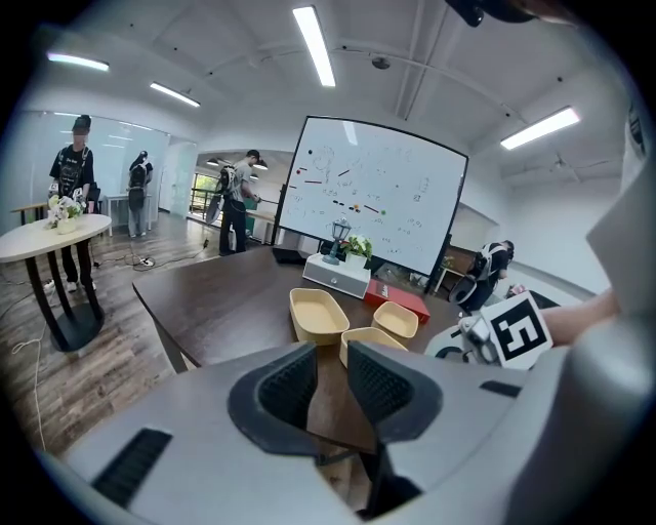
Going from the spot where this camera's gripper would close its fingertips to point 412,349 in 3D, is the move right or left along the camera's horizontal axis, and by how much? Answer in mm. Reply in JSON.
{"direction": "right", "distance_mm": 211}

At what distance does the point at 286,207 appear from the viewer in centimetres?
110.5

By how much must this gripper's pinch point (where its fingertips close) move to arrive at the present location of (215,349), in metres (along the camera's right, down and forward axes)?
(-0.206, 0.096, 0.101)

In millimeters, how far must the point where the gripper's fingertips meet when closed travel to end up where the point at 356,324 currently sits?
324

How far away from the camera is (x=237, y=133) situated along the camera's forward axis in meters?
2.951

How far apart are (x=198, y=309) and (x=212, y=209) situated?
2.270 m

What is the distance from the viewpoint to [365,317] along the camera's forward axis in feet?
1.485

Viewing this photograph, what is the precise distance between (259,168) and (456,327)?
4.598 meters

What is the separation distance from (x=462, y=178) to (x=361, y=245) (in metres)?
0.936

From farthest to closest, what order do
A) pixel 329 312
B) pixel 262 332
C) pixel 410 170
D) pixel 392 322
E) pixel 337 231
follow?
pixel 410 170
pixel 337 231
pixel 392 322
pixel 329 312
pixel 262 332

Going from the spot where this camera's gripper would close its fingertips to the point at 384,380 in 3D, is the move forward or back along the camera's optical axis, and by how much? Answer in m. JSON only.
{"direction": "back", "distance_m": 0.041}

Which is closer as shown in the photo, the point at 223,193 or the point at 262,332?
the point at 262,332

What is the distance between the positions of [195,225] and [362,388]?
531.1 centimetres

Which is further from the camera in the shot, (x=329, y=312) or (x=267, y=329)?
(x=329, y=312)

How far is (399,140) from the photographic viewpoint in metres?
0.818

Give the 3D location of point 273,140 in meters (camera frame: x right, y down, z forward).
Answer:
(-1.297, -2.775, 2.856)

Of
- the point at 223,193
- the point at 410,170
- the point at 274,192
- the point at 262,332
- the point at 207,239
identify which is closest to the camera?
the point at 262,332

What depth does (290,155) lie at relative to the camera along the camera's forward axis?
3.055 m

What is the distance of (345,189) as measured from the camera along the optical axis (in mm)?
981

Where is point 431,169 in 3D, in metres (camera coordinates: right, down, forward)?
(0.656, -0.610, 0.814)

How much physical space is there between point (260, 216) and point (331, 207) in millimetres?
1874

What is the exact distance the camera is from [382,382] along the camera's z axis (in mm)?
70

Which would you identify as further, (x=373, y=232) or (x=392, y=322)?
(x=373, y=232)

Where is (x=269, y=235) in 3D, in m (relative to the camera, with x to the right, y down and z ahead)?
(-1.364, -0.619, 3.280)

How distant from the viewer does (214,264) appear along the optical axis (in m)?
0.487

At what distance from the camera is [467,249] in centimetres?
313.2

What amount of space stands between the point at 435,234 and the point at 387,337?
896 mm
